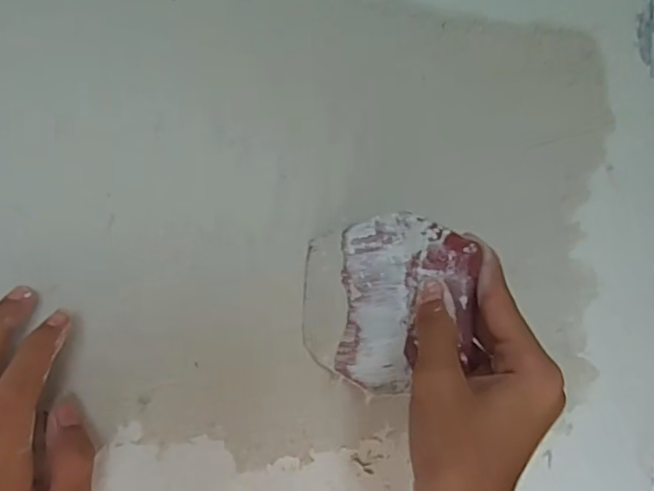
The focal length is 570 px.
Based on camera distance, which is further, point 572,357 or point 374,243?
point 572,357

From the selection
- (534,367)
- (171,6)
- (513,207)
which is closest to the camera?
(534,367)

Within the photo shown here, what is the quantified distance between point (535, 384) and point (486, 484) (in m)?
0.050

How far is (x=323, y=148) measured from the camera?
32.7 centimetres

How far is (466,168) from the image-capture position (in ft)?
1.188

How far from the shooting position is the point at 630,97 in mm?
401

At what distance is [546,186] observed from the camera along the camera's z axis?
38.3 cm

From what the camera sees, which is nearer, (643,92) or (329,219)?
(329,219)

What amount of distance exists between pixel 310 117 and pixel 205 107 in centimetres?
5.9

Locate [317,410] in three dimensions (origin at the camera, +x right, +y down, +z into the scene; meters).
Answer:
(-0.005, 0.098, 0.335)

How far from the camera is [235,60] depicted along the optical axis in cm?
30.9

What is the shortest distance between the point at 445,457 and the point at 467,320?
0.076 m

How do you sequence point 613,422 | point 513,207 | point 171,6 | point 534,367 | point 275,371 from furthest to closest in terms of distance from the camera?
1. point 613,422
2. point 513,207
3. point 275,371
4. point 171,6
5. point 534,367

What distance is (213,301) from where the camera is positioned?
1.033 feet

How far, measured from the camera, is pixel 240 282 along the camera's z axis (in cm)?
32.0

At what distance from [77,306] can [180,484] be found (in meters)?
0.114

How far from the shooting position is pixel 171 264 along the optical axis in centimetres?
30.7

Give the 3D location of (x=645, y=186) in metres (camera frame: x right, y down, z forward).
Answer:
(0.231, -0.043, 0.409)

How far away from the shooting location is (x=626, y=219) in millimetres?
405

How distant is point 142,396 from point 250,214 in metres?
0.114

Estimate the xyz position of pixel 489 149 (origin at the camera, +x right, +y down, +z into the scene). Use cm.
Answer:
(10.5, -6.3, 36.7)

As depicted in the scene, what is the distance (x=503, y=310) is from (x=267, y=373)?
13.6cm

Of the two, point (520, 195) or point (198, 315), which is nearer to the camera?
point (198, 315)
